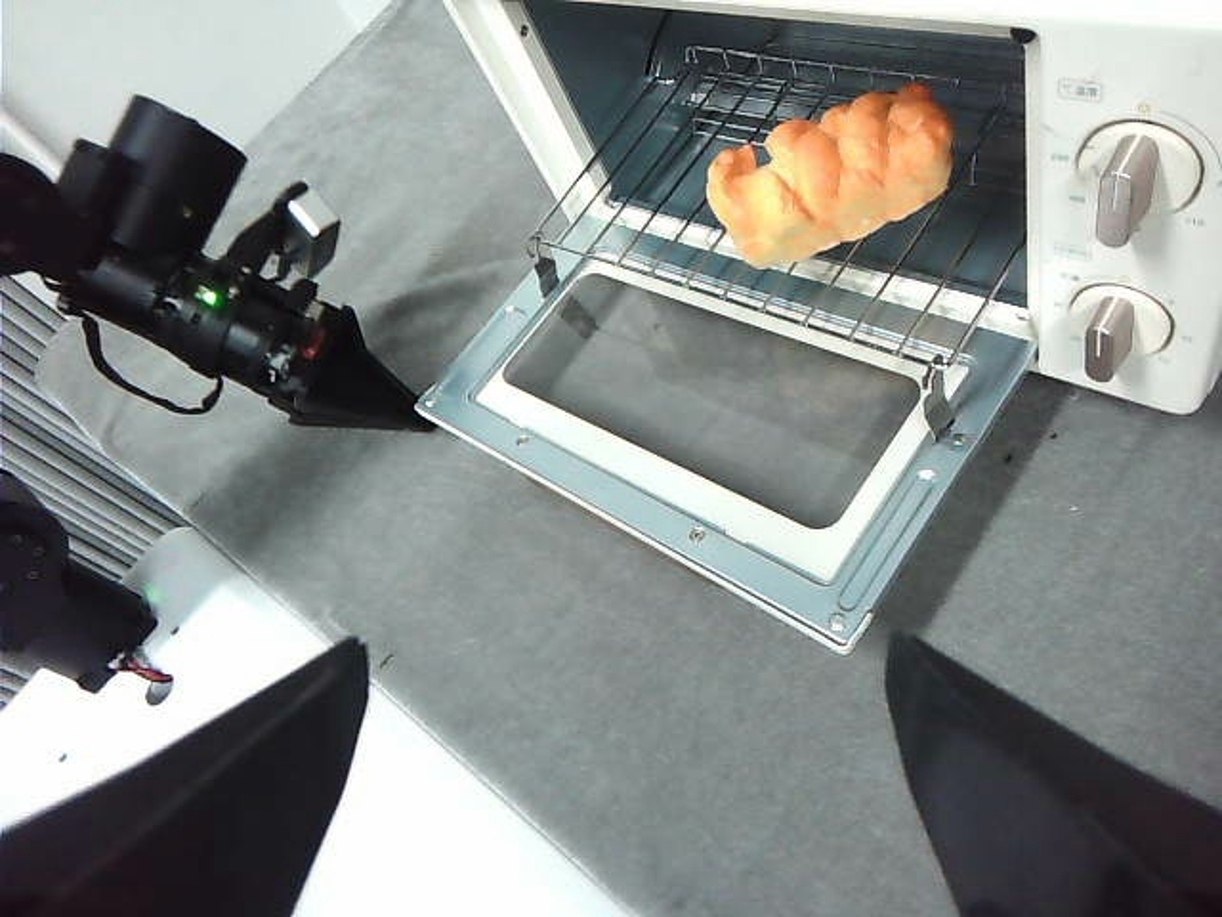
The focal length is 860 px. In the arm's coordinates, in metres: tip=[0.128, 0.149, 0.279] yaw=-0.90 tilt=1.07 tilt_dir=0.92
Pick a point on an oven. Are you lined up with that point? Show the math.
Oven: pixel (1127, 79)
Going straight down, the gripper lands: below the image
Error right in the image ≈ 0.125 m
Error up in the image ≈ 0.189 m
Image right, in the arm's axes = (cos(yaw), sin(yaw)) = (cos(-0.90), sin(-0.90)) = (0.622, -0.783)
Image up, in the arm's axes = (-sin(yaw), cos(yaw)) = (0.783, 0.622)
Move = error right * image right + error up * image up = 0.125 * (0.622, -0.783) + 0.189 * (0.783, 0.622) = (0.226, 0.020) m
New position = tip + move = (0.128, 0.149) + (0.226, 0.020) = (0.354, 0.169) m
Distance to move = sqrt(0.226^2 + 0.020^2) = 0.227 m
Lined up (within 0.02 m)? 0.227 >= 0.02, so no
